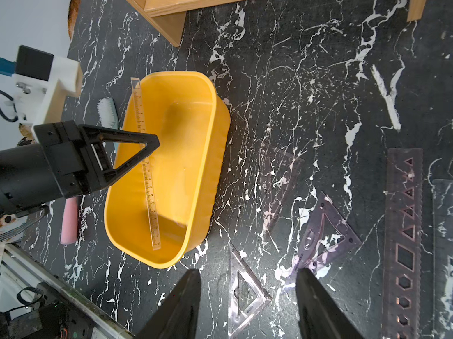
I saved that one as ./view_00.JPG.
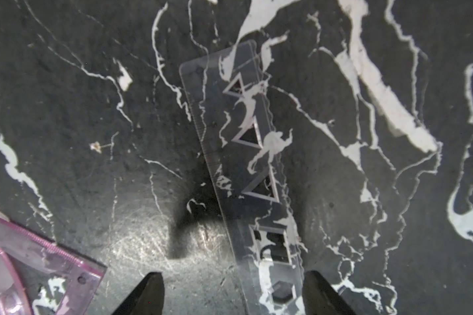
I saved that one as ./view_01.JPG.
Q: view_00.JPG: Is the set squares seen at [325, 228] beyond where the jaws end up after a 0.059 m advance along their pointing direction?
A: Yes.
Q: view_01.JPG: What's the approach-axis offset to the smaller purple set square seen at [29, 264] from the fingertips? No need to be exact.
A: 0.01 m.
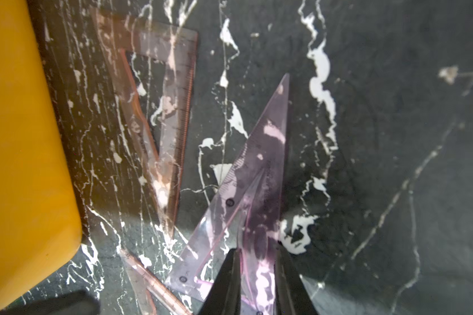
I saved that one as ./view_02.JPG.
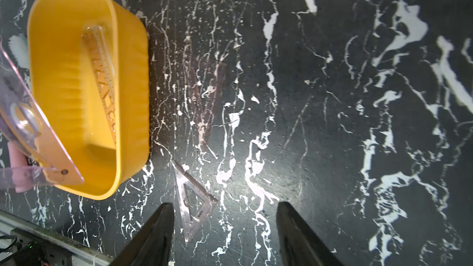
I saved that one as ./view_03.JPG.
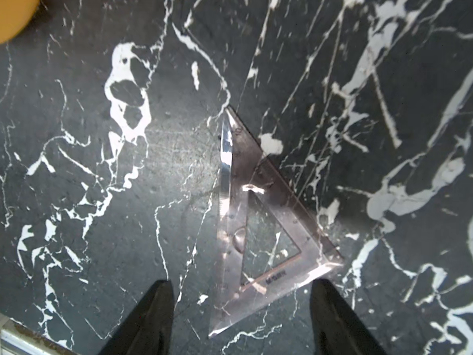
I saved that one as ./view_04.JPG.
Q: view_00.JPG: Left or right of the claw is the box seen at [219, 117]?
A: Left.
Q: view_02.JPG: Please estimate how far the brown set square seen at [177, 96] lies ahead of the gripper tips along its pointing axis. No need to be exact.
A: 0.03 m.
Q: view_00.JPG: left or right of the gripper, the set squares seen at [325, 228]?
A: Right.
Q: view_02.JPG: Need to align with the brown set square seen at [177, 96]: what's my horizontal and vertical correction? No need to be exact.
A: Left: 0.04 m and up: 0.07 m.
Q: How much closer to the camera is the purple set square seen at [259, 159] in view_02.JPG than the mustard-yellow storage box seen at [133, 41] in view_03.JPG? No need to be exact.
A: 0.14 m.
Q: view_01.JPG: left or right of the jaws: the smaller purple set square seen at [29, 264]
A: Left.
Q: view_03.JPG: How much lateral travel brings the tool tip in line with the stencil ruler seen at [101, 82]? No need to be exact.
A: Left: 0.21 m.
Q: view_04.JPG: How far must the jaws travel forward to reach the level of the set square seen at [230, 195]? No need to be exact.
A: 0.04 m.
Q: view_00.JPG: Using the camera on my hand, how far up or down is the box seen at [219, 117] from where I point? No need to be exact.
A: Up: 0.03 m.
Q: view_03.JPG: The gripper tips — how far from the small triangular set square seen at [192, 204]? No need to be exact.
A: 0.19 m.
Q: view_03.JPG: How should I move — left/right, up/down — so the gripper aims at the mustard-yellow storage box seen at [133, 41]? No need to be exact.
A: Left: 0.12 m and up: 0.06 m.
